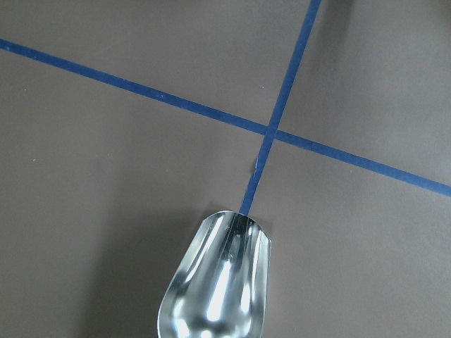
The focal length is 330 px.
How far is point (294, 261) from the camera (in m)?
0.336
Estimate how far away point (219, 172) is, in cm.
33.5
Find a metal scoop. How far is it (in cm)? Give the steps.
Position in the image: (215, 297)
Edge pixels: (175, 273), (267, 280)
Apparent size = sqrt((267 - 175)^2 + (280 - 273)^2) = 92 px
Actual size: about 9.0 cm
Distance = focal length * actual size / apparent size = 330 * 9.0 / 92 = 32.3 cm
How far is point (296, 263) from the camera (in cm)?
33.6
